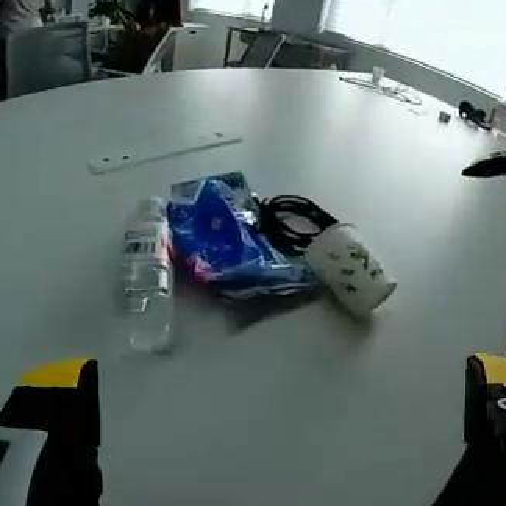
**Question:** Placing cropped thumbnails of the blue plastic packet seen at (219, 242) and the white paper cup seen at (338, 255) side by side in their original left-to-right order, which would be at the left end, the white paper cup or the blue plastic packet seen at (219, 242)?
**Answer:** The blue plastic packet.

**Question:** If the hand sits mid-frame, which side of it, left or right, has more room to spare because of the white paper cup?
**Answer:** Left.

